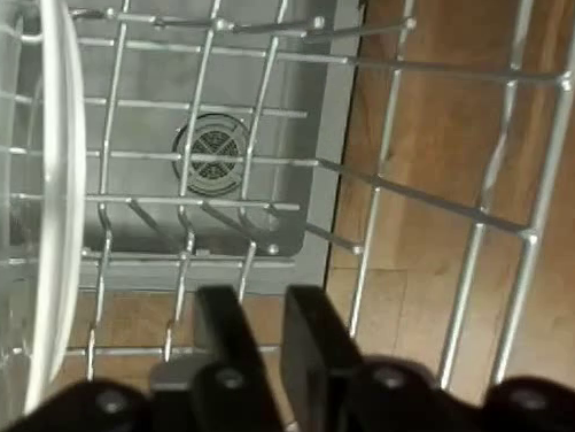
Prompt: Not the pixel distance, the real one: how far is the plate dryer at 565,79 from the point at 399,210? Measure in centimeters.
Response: My estimate is 88.3 cm.

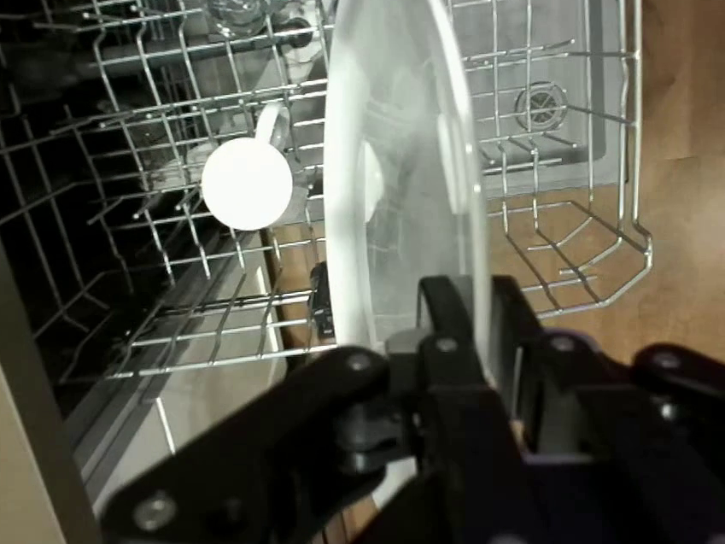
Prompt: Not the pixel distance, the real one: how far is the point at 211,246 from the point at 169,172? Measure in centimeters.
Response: My estimate is 9.4 cm.

